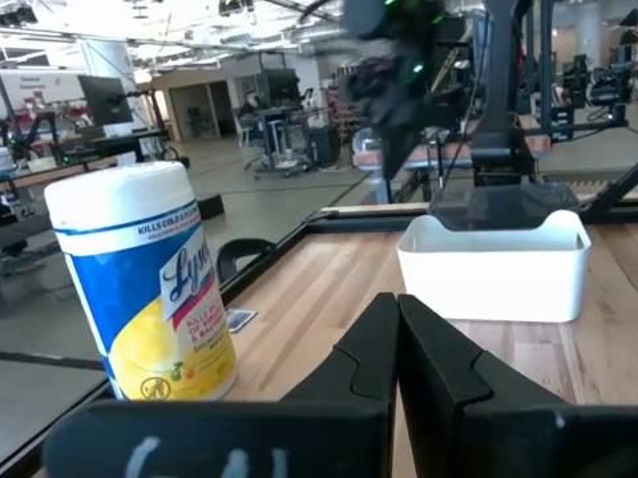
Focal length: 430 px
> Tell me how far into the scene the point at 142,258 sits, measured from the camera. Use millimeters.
338 millimeters
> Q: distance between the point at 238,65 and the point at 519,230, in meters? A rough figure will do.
4.80 meters
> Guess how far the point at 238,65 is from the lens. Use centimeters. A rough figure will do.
480 centimeters
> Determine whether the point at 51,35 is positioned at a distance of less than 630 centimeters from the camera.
yes
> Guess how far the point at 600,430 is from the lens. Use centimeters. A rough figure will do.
3 centimeters
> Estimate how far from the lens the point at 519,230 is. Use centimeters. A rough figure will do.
52 centimeters
